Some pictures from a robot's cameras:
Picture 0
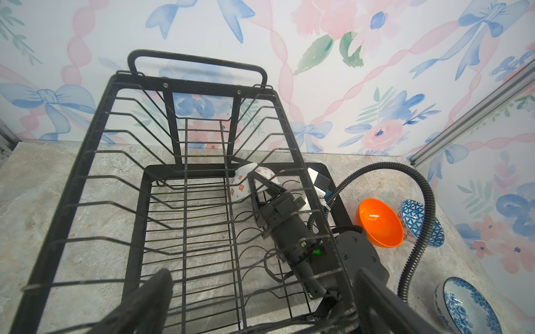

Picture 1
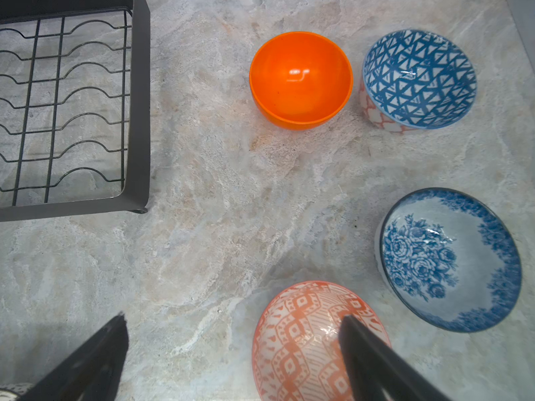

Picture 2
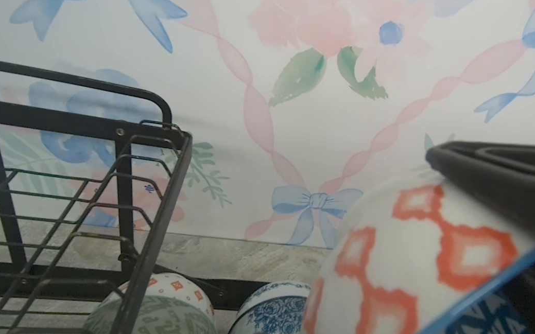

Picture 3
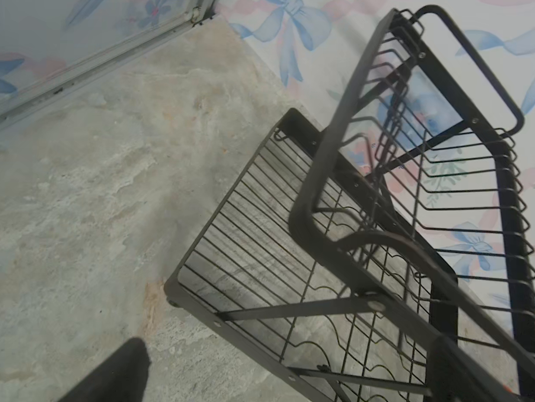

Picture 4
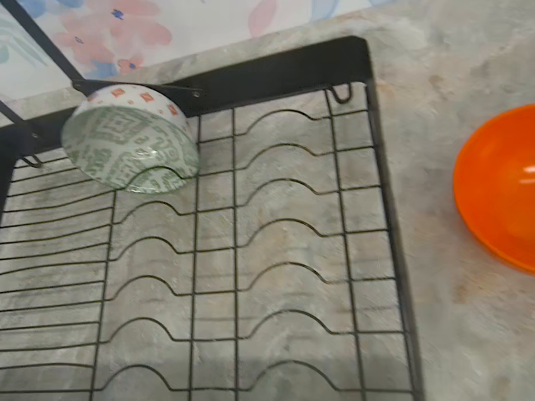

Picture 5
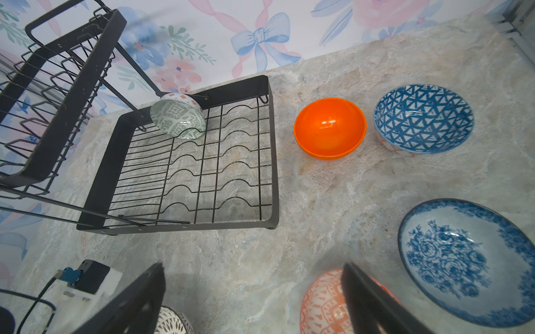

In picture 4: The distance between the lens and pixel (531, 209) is 28.5 cm.
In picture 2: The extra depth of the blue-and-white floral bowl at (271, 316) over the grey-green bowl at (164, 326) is 8.2 cm.
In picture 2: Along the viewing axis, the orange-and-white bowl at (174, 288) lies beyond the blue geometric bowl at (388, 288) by 26.8 cm.
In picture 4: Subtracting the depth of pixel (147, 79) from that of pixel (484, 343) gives -19.8 cm.
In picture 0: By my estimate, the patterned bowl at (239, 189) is 33.9 cm from the camera.
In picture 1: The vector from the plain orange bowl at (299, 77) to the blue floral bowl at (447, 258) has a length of 24.9 cm.
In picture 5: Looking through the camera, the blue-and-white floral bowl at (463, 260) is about 23.1 cm away.
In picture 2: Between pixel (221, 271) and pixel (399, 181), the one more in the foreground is pixel (399, 181).
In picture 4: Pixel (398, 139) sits 35.9 cm from the camera.
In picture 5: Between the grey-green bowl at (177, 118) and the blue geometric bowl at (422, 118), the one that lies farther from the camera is the grey-green bowl.
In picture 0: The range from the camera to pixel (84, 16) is 27.9 cm.
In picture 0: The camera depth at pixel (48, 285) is 11.9 cm.
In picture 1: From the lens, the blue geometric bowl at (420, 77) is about 31.3 cm away.
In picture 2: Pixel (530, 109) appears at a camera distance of 43.3 cm.
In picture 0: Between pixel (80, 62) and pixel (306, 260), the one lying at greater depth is pixel (80, 62).
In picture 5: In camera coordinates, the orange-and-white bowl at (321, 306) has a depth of 25.1 cm.
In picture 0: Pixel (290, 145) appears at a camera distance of 23.2 cm.
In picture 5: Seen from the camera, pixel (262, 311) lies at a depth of 28.3 cm.
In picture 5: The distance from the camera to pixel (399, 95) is 30.7 cm.
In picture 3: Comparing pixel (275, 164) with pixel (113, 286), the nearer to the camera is pixel (113, 286).
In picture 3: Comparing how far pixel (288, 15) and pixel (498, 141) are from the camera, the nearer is pixel (498, 141).
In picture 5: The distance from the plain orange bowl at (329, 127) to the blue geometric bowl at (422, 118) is 14.6 cm.
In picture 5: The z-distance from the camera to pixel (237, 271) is 31.7 cm.
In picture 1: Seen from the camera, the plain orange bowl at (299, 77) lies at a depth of 28.6 cm.
